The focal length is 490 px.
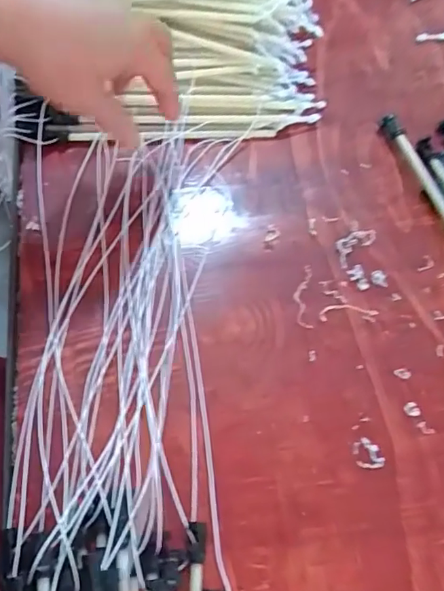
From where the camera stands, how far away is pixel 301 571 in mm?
285

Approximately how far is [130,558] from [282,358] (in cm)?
16.7

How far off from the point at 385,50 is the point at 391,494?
413mm

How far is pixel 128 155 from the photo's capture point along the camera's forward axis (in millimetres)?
430

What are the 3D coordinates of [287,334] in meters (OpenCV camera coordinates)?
(0.045, 0.030, 0.364)

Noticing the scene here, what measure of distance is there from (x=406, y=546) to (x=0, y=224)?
41.07 inches

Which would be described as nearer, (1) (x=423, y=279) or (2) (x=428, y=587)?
(2) (x=428, y=587)

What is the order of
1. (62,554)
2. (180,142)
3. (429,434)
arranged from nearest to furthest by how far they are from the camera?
(62,554), (429,434), (180,142)

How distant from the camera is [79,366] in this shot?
1.093ft

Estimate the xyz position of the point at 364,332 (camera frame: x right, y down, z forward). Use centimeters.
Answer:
(9.9, 2.9, 37.3)

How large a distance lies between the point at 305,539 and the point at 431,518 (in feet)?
0.261

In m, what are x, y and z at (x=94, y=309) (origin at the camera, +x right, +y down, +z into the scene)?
(-0.095, 0.012, 0.357)

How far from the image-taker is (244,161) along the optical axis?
44.4 cm

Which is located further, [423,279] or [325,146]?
[325,146]

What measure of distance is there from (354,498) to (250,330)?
0.130 metres

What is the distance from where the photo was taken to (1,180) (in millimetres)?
666

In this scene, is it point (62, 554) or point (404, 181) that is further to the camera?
point (404, 181)

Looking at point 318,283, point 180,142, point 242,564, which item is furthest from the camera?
point 180,142

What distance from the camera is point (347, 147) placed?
46.4 cm

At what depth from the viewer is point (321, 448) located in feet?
1.063

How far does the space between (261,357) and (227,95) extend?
23.6cm

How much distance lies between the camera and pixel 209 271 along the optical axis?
1.263 ft

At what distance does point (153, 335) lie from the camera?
1.147 feet
